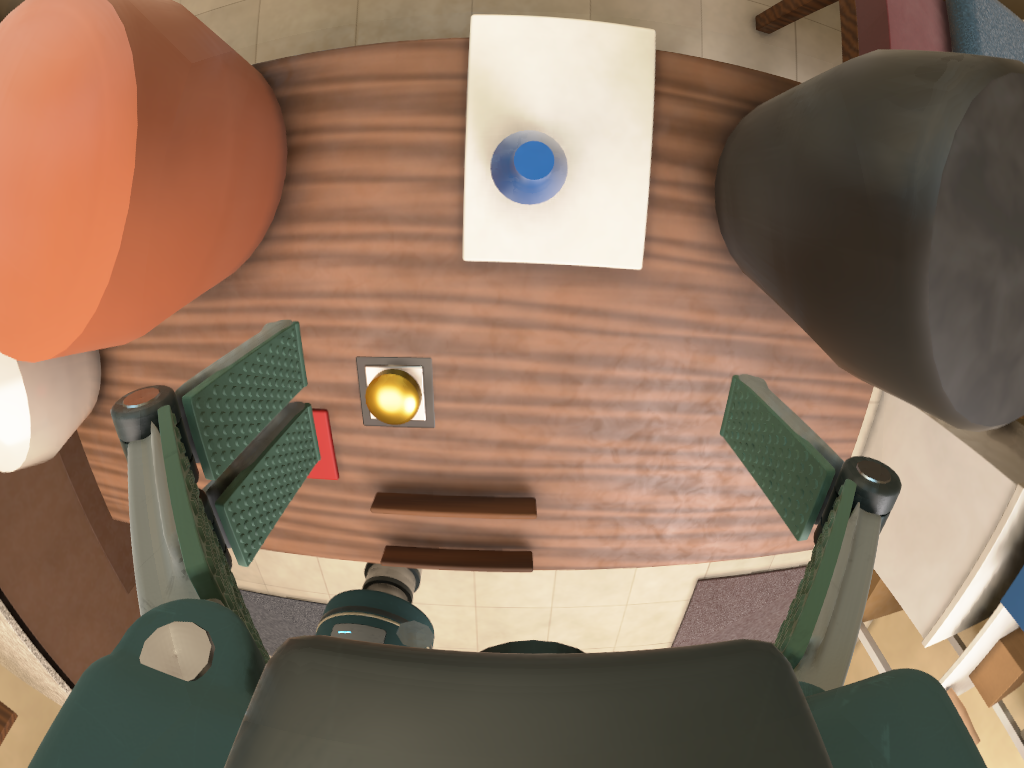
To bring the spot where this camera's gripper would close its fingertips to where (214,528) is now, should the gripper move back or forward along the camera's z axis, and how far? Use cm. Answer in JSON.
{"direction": "back", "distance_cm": 5.8}

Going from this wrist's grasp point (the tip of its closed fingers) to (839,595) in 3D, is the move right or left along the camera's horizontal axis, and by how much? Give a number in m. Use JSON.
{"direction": "right", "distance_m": 0.065}

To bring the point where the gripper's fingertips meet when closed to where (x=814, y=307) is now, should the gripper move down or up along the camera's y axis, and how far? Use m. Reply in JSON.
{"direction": "up", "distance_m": 0.062}

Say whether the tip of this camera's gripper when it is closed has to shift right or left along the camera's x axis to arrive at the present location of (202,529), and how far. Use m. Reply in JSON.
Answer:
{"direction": "left", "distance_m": 0.053}

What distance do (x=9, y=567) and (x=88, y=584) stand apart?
1.325ft

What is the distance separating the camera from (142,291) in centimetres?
28.7

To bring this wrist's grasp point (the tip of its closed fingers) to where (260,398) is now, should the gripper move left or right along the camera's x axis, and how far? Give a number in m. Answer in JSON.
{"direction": "left", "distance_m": 0.084}

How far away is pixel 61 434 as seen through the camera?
1.521ft

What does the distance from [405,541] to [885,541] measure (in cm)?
173.7

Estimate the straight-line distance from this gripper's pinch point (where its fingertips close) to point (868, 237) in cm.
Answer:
22.6

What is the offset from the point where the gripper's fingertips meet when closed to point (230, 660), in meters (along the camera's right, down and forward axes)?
(-0.034, 0.025, -0.135)

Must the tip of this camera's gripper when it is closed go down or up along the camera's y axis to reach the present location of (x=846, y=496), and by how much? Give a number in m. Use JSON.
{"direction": "down", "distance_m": 0.023}

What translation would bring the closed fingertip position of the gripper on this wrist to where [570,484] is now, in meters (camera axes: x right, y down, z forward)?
(0.077, 0.130, 0.455)

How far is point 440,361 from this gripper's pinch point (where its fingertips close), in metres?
0.40

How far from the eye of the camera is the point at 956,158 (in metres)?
0.15

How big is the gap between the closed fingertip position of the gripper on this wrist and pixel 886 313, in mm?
226

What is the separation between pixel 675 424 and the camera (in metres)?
0.59

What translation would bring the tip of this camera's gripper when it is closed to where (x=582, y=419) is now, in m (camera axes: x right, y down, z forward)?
(0.086, 0.039, 0.416)

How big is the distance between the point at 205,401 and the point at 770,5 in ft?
5.38

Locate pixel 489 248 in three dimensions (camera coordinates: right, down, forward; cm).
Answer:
(-2.4, -14.6, 49.7)
